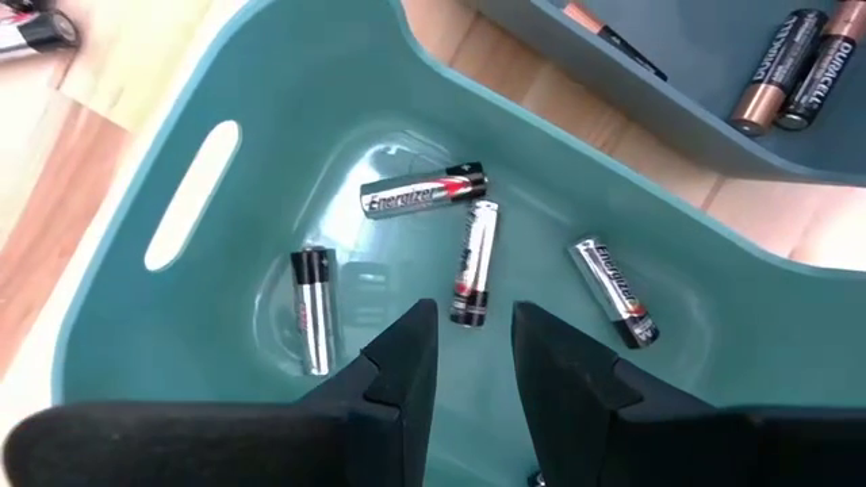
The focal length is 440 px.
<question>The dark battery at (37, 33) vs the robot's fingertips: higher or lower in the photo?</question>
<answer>Higher.</answer>
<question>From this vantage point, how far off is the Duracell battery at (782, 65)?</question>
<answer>About 167 mm.</answer>
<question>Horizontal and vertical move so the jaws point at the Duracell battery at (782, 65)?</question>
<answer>123 mm right / 64 mm up.</answer>
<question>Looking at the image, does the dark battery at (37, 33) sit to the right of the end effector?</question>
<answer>No.</answer>
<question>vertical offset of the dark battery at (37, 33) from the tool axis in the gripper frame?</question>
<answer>76 mm up.</answer>
